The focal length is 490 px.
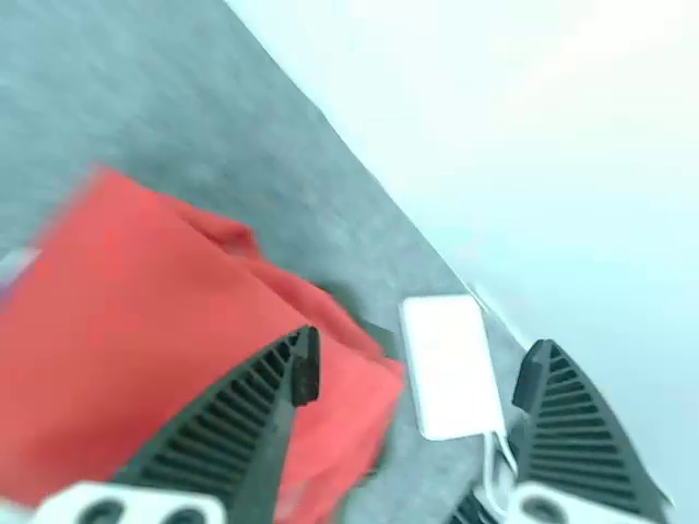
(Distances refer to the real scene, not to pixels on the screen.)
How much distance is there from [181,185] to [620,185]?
0.32 meters

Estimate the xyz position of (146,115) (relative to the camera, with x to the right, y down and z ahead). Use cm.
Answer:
(-15.8, -10.9, 36.7)

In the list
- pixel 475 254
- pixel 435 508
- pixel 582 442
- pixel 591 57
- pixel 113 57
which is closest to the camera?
pixel 582 442

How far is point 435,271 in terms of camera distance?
44.4 cm

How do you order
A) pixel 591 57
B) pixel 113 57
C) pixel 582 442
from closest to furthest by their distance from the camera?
pixel 582 442
pixel 591 57
pixel 113 57

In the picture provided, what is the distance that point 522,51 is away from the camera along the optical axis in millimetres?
322

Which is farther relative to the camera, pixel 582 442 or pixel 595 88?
pixel 595 88

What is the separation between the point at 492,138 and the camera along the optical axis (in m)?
0.39

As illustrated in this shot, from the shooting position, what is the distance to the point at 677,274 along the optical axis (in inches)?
14.93

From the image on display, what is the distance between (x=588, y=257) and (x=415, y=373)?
17.7 cm

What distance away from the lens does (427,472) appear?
0.42 meters

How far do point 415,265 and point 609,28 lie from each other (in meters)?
0.23

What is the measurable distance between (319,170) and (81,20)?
0.21 m

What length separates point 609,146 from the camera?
336mm

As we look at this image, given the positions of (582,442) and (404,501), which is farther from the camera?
(404,501)

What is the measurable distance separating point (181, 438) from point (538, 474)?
63mm

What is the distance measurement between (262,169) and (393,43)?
0.14 m

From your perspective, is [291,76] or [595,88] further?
[291,76]

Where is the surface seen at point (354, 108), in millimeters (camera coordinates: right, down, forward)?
(-5, -138, 441)

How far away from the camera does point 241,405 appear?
99 millimetres

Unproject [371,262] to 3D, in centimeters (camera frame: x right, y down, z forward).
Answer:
(1.0, 0.0, 42.0)

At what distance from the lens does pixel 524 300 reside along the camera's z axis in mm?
495

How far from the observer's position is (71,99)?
13.66 inches
